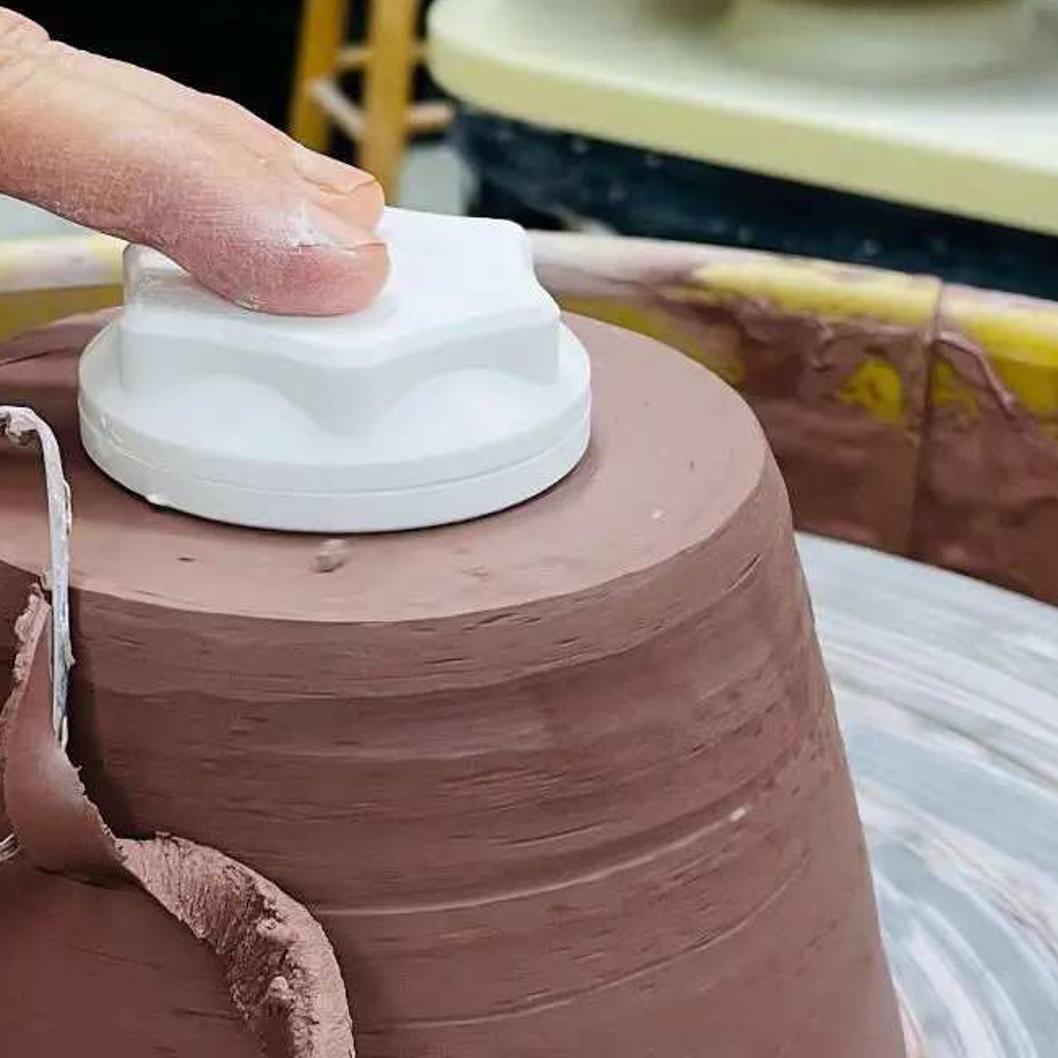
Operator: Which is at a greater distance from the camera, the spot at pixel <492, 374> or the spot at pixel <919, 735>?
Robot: The spot at pixel <919, 735>
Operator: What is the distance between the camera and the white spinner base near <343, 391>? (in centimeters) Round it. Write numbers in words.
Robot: Thirty-two centimetres
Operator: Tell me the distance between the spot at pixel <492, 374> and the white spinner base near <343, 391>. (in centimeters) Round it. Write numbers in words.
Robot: Two centimetres
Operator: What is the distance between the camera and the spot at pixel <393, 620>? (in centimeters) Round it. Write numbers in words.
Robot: Thirty-one centimetres
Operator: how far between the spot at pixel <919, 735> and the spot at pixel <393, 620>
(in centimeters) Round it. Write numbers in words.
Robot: Eighteen centimetres
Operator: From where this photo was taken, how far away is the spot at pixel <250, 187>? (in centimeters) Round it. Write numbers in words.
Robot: Thirty-four centimetres
